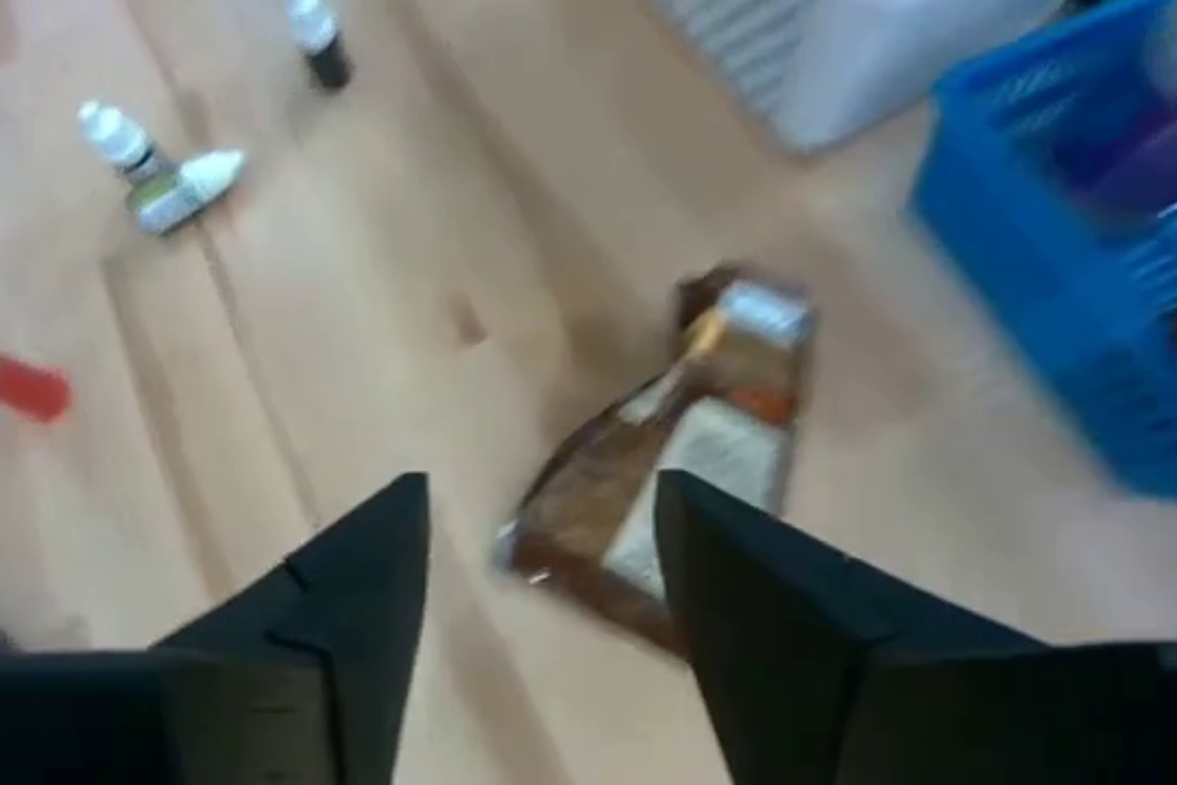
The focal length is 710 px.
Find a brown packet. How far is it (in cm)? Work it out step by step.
Position in the image: (705, 424)
Endpoints: (584, 606), (791, 288)
Size in the image = sqrt((791 - 584)^2 + (606 - 288)^2) = 379 px
Actual size: about 12.0 cm
Distance = focal length * actual size / size in the image = 710 * 12.0 / 379 = 22.5 cm
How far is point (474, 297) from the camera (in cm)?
27.1
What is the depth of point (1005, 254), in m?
0.22
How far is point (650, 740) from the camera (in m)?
0.22
